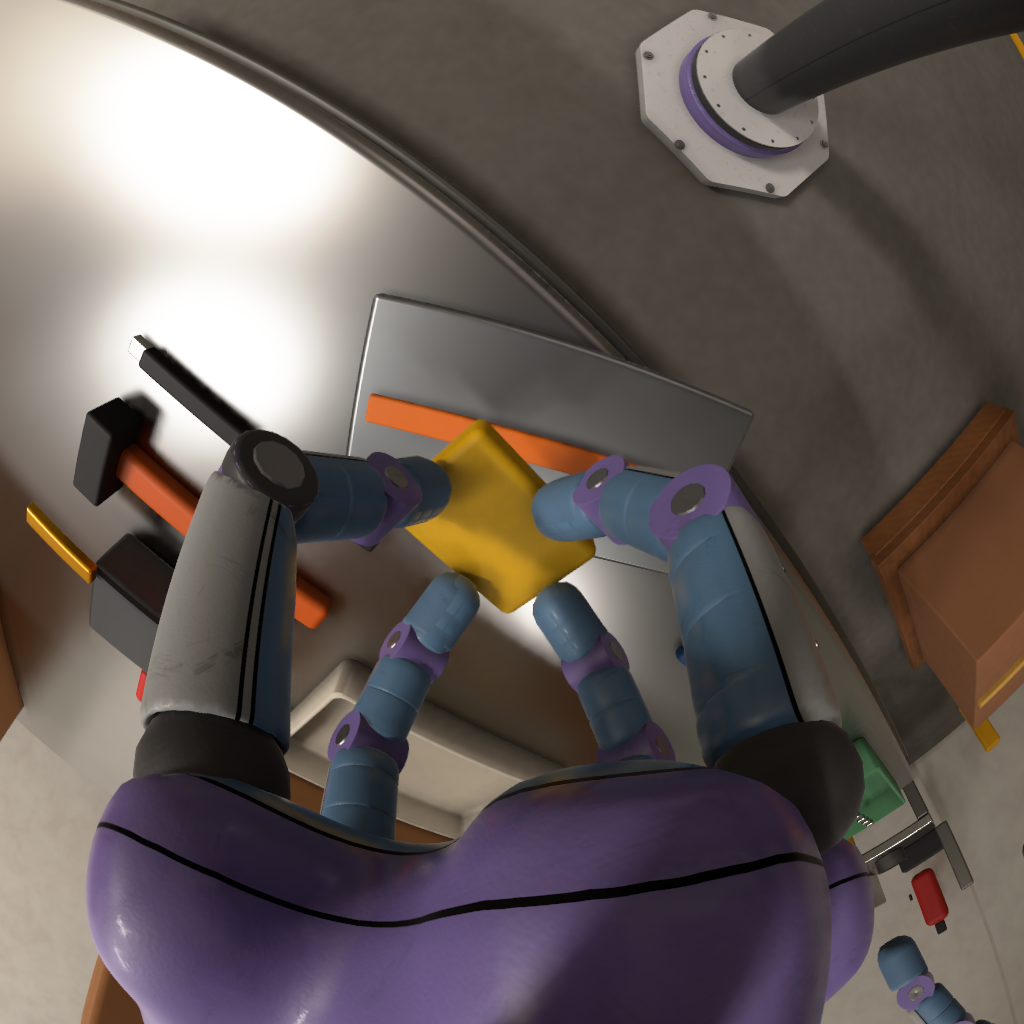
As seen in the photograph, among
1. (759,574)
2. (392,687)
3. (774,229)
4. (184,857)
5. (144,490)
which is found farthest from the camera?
(774,229)

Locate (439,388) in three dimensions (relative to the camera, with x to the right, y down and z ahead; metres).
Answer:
(-0.037, -0.064, 0.227)

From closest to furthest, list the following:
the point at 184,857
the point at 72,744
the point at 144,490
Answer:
the point at 184,857 < the point at 144,490 < the point at 72,744

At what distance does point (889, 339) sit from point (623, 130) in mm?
963

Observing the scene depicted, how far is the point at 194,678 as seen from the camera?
0.153ft

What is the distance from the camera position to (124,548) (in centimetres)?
26.5

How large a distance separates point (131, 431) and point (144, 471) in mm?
29

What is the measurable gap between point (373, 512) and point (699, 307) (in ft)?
3.631

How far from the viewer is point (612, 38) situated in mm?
630

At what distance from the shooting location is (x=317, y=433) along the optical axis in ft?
0.808

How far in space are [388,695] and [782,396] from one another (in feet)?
4.173

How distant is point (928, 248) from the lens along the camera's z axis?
802 mm

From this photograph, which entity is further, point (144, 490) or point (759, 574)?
point (144, 490)

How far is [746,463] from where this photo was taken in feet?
3.843

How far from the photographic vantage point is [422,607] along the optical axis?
165 mm

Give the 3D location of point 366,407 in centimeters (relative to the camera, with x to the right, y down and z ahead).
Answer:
(-7.8, -5.6, 23.2)

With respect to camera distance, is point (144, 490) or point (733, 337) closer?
point (144, 490)

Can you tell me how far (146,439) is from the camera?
0.798 feet

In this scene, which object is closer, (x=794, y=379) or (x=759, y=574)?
(x=759, y=574)

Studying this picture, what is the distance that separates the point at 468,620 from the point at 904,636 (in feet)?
6.889

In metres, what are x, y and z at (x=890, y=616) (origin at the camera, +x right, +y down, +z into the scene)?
(1.699, 0.469, 1.514)

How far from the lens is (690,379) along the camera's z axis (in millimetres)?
1060

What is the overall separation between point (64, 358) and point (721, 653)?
1.361ft
